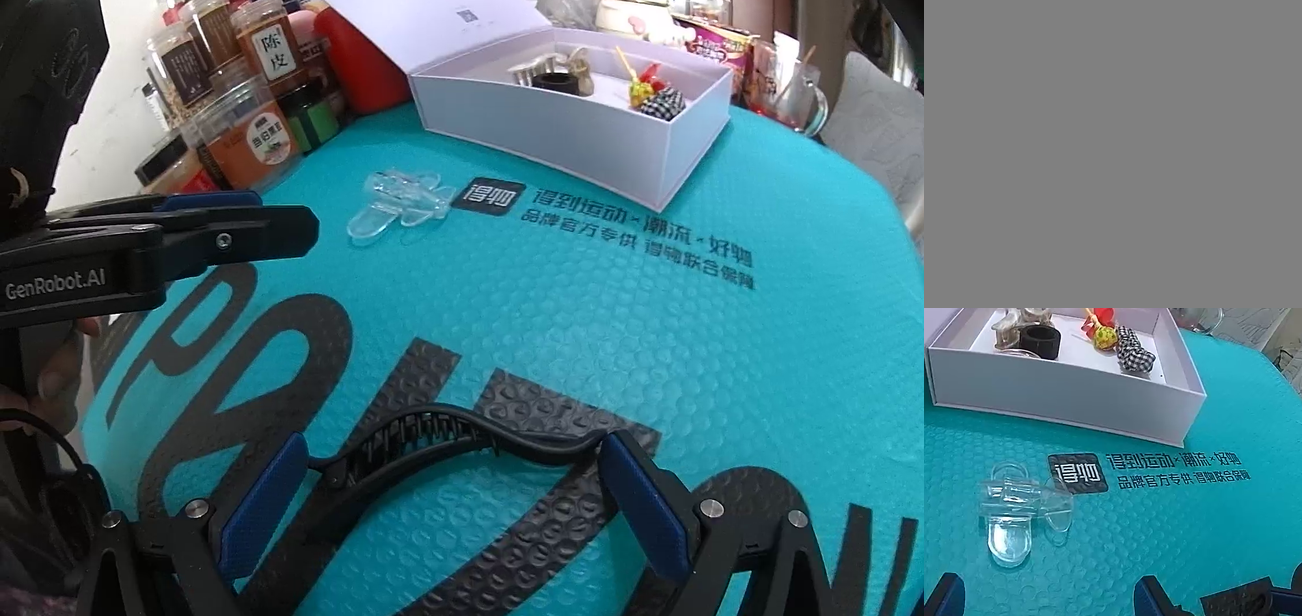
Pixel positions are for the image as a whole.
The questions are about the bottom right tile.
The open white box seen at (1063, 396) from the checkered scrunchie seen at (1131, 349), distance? Approximately 4.4 inches
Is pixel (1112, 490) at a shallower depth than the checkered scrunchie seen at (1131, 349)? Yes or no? Yes
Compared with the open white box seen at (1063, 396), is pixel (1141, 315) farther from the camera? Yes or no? Yes
